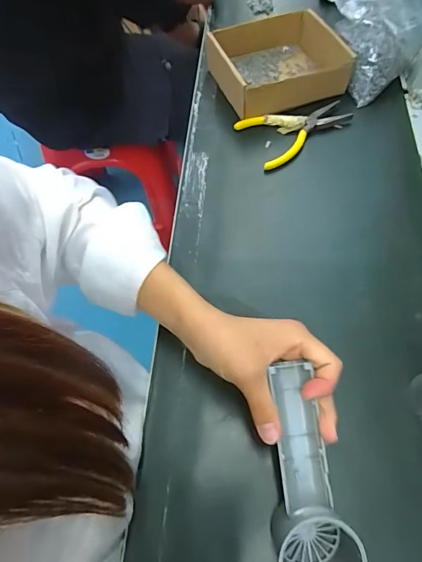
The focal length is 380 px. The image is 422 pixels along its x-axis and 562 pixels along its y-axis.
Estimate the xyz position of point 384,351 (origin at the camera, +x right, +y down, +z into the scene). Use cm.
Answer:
(17.7, 7.2, 36.9)

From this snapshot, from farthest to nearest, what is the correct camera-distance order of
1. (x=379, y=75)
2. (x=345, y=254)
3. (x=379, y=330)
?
1. (x=379, y=75)
2. (x=345, y=254)
3. (x=379, y=330)

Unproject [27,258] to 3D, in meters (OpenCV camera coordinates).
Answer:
(-0.134, -0.016, 0.290)

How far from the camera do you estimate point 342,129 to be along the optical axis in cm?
50.6

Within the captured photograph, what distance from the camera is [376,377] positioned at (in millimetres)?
363

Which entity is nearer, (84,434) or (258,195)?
(84,434)

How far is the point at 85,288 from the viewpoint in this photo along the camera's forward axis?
1.230 ft

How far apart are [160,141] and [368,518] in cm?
87.0

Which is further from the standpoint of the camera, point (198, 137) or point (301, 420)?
point (198, 137)

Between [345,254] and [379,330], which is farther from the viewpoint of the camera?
[345,254]

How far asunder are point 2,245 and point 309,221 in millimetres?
321

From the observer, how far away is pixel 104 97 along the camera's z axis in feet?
2.795

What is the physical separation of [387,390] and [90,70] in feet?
2.645

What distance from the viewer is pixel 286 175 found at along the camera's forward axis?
47.7cm

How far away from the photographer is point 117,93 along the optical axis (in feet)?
2.782

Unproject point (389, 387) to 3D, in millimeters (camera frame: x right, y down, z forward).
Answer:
(175, 105, 356)

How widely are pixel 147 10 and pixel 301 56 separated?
0.948 ft

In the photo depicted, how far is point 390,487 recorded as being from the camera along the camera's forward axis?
1.046 feet

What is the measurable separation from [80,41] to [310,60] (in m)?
0.437

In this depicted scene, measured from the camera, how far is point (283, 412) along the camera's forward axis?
0.285m

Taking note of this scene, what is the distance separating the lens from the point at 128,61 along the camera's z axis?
782mm

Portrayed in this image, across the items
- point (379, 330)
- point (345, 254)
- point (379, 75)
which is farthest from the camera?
point (379, 75)

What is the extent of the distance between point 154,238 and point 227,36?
15.30 inches
